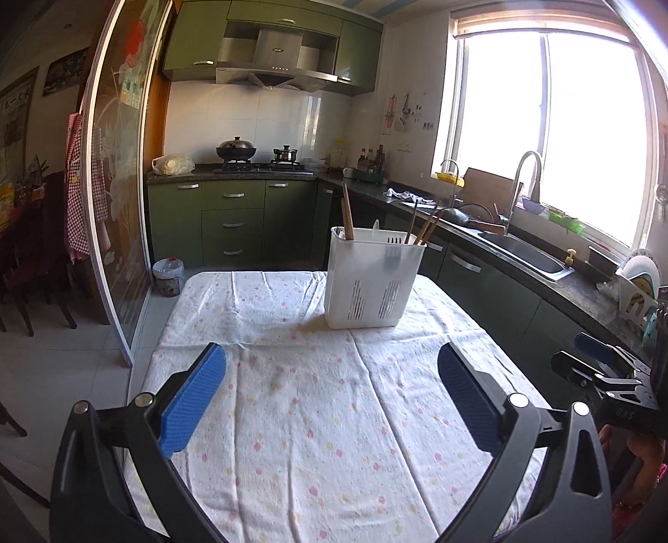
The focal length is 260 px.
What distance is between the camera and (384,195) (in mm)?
1363

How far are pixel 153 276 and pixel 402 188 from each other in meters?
1.964

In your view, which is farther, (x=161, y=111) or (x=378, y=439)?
(x=161, y=111)

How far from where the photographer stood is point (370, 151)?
199.2cm

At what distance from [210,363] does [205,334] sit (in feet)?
1.006

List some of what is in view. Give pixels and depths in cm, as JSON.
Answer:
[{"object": "green cabinets", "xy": [232, 218], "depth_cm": 174.2}, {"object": "flowered tablecloth", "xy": [325, 428], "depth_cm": 25.3}, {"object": "white utensil holder", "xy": [370, 283], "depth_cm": 39.1}]

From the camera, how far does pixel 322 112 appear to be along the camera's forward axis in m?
2.142

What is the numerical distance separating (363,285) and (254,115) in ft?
7.168

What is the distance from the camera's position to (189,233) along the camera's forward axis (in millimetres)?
1647

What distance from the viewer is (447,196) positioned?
1.482 metres

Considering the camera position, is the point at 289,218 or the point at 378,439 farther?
the point at 289,218

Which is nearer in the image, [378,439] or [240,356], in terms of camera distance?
[378,439]

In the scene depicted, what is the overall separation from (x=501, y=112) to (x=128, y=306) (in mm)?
2394

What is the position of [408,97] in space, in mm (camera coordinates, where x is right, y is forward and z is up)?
(575, 1603, 1328)

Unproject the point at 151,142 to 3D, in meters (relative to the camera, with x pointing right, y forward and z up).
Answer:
(-1.346, 1.394, 0.963)

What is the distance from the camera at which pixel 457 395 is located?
8.7cm

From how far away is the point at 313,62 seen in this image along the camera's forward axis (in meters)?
1.832

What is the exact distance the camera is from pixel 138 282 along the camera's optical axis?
1269 mm
